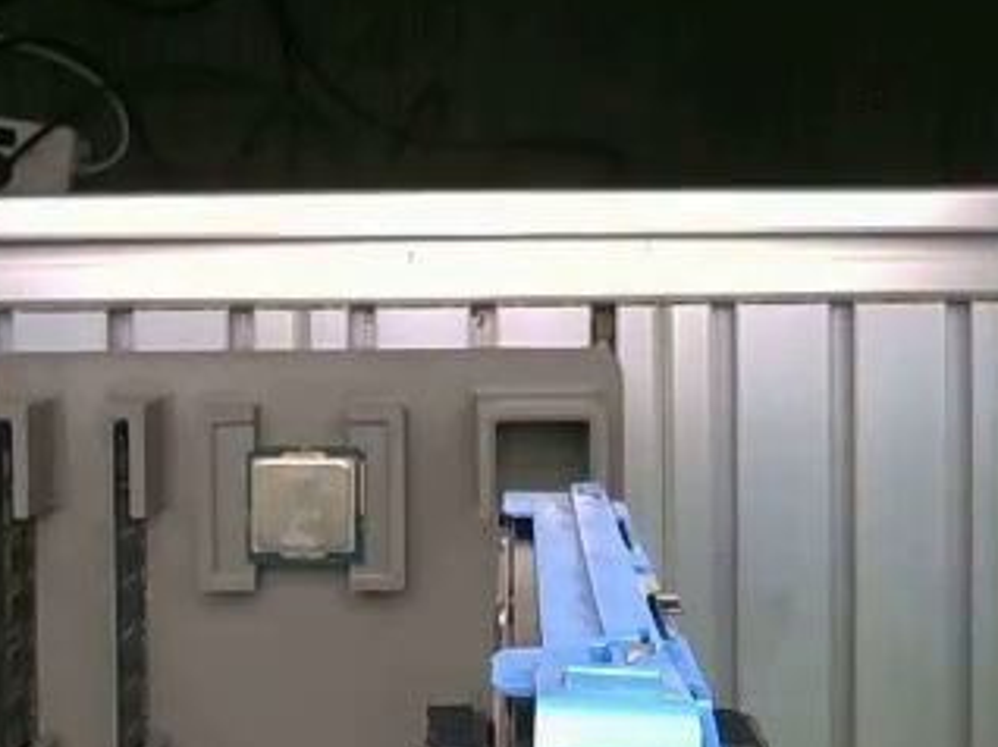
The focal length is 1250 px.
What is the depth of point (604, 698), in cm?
13.5
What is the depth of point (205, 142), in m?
1.217
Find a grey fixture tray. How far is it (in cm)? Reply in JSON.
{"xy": [312, 688], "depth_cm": 39.7}
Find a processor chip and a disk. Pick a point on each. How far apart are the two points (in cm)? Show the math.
Processor chip: pixel (302, 510), depth: about 38.5 cm
Disk: pixel (588, 591), depth: about 18.0 cm
Gap across the image: about 8.3 cm
Depth gap = 38.5 - 18.0 = 20.5 cm
Distance = sqrt(gap across the image^2 + depth gap^2) = sqrt(8.3^2 + 20.5^2) = 22.1 cm
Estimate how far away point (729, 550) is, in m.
0.410
